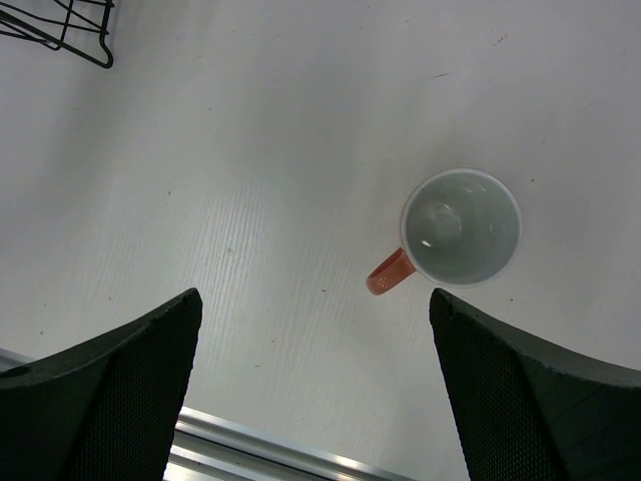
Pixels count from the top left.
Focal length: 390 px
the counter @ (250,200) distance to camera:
37.9 cm
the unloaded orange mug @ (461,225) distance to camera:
35.6 cm
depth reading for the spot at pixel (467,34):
35.4 cm
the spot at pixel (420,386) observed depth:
36.9 cm
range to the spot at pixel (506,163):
35.4 cm
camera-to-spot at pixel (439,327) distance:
13.6 cm
